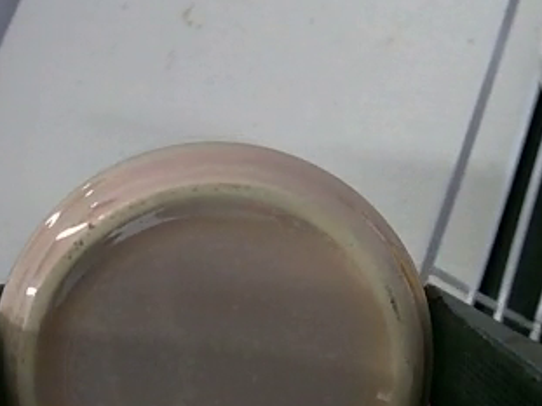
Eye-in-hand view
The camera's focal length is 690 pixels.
Input: Find the distance between pixel [272, 46] and the camera. Give it in cm.
Output: 55.5
Input: Estimate depth: pixel [150, 164]. Give it in cm.
Output: 12.1
Input: Is pixel [509, 227] located more distant from the camera compared to pixel [447, 114]?
Output: No
